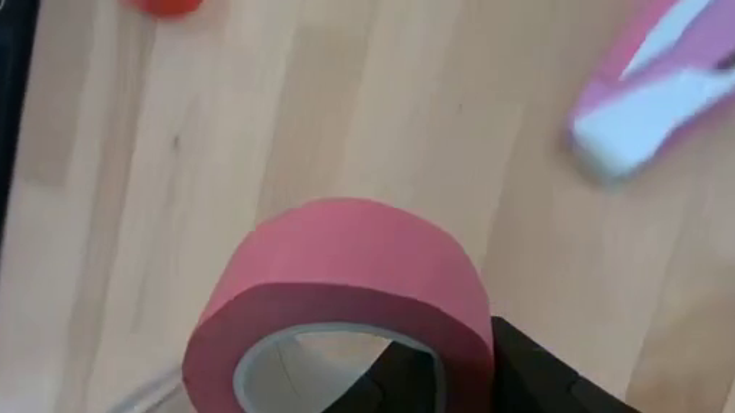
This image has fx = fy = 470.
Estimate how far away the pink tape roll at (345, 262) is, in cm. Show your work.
Actual size ≈ 5.1 cm
Edge pixels: (208, 304), (491, 344)
Apparent size = √((491 − 208)² + (344 − 304)²) = 286 px
Distance from the camera = focal length × actual size ÷ apparent size = 470 × 5.1 ÷ 286 = 8.4 cm
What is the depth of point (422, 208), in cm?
26.7
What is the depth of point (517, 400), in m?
0.075
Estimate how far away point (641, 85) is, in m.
0.211
